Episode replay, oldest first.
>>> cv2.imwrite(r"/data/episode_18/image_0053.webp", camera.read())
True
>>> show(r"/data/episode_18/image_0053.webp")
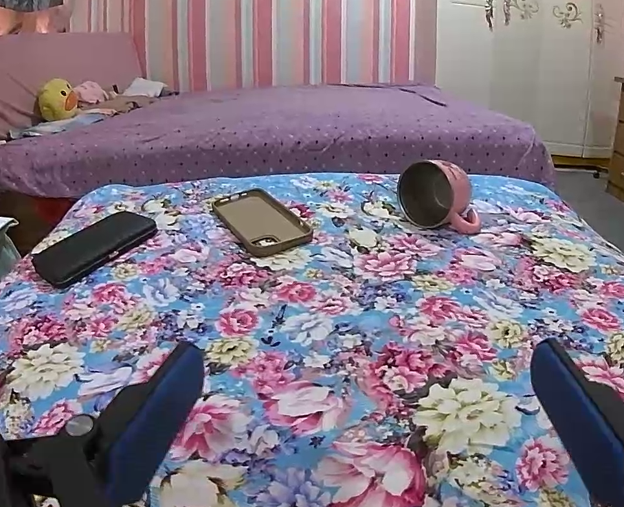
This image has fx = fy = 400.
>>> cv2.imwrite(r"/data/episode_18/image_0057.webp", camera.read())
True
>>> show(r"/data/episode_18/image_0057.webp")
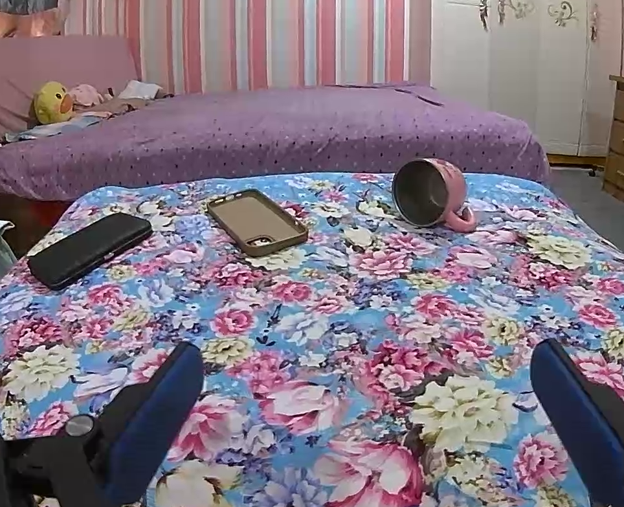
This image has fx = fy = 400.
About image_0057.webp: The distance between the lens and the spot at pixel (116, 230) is 44.2 centimetres.
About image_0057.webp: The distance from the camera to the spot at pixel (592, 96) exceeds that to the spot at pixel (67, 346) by 192.8 centimetres.
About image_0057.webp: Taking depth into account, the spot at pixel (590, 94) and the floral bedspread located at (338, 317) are 298.6 centimetres apart.
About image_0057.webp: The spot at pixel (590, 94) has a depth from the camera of 220.2 centimetres.
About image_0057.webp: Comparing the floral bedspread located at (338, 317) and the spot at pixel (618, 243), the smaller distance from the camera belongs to the floral bedspread located at (338, 317).
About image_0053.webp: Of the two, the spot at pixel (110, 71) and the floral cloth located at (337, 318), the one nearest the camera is the floral cloth located at (337, 318).
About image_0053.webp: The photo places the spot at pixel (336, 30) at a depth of 267.5 centimetres.
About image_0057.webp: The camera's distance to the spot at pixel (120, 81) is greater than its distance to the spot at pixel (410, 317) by 223.1 centimetres.
